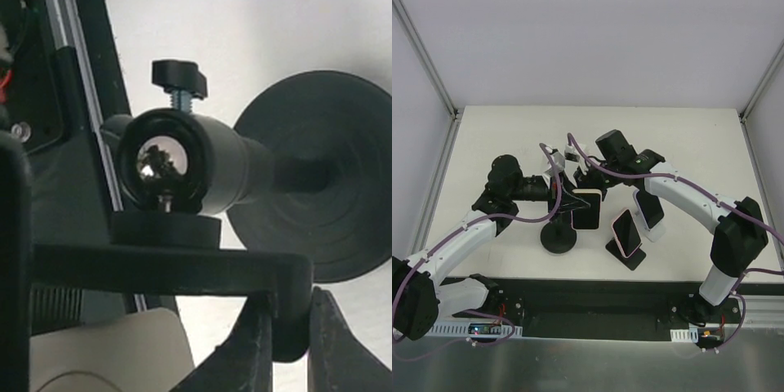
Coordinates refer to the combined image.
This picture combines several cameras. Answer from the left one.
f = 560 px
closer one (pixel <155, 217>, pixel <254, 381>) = pixel <254, 381>
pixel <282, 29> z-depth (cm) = 34.1
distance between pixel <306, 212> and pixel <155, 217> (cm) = 17.1
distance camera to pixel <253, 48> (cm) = 35.0
